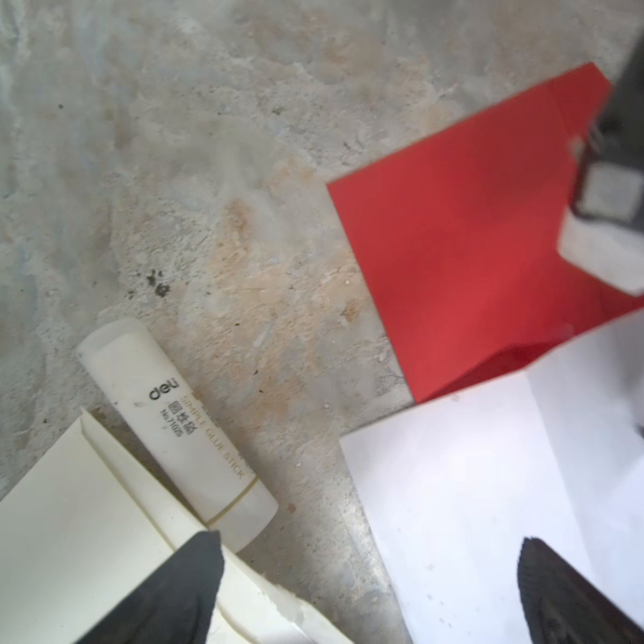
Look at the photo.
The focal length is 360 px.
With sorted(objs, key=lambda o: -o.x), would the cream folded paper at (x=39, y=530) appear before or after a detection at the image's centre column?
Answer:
after
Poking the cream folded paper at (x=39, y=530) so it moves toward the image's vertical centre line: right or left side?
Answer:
left
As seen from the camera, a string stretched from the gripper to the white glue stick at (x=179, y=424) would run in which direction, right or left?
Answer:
left
